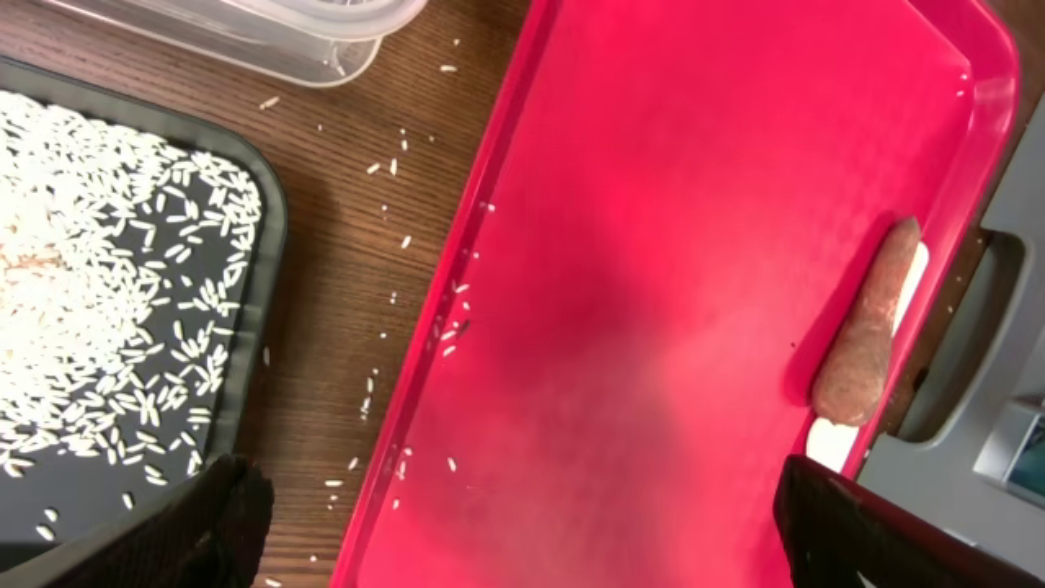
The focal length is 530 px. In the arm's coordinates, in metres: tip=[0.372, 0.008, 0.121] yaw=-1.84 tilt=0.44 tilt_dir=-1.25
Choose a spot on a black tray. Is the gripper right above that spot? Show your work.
Black tray: pixel (85, 482)
Going straight down, the gripper lands at: (402, 311)
Error right in the image ~ -0.115 m
Error up in the image ~ -0.054 m
Image right, in the arm's axes = (cos(yaw), sin(yaw)) = (cos(-1.84), sin(-1.84)) = (-0.266, -0.964)
Image up, in the arm's axes = (-sin(yaw), cos(yaw)) = (0.964, -0.266)
Move = error right * image right + error up * image up = -0.115 * (-0.266, -0.964) + (-0.054) * (0.964, -0.266) = (-0.021, 0.125) m
Target = tip + move = (0.372, 0.008) + (-0.021, 0.125) = (0.351, 0.133) m
Distance to move = sqrt((-0.021)**2 + 0.125**2) = 0.127 m
Lined up (within 0.02 m)? 0.127 >= 0.02, so no
